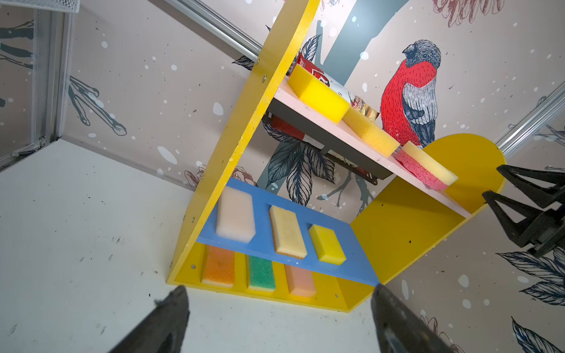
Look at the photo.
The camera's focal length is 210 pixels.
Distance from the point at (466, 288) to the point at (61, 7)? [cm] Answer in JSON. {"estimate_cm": 113.6}
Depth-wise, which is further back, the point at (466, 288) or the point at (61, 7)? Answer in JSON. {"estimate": "point at (466, 288)"}
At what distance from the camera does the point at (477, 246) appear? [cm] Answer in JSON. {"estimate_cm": 68.2}
